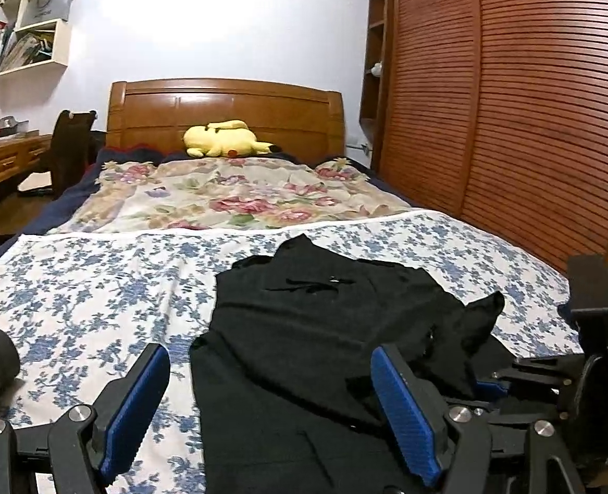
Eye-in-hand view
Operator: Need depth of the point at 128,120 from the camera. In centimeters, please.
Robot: 153.5 centimeters.
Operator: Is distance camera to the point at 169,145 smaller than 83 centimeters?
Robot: No.
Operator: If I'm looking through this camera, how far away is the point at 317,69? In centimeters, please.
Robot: 188.4 centimeters.
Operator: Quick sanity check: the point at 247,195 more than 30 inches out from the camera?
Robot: Yes.
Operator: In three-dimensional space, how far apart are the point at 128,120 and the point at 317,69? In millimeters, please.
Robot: 1207 millimeters.
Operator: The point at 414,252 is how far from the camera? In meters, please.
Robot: 0.762 meters.
